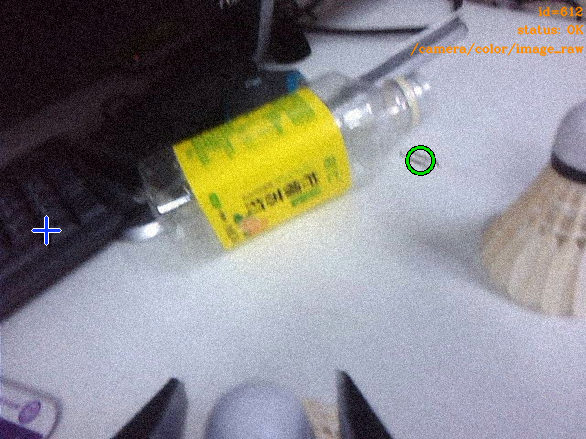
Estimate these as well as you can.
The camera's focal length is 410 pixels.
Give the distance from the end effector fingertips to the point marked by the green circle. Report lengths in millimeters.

Straight-line range from the fingertips to the point marked by the green circle: 203 mm.

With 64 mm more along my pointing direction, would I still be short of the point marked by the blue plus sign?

yes

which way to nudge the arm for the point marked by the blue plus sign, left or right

In this image, the point marked by the blue plus sign sits on the gripper's left.

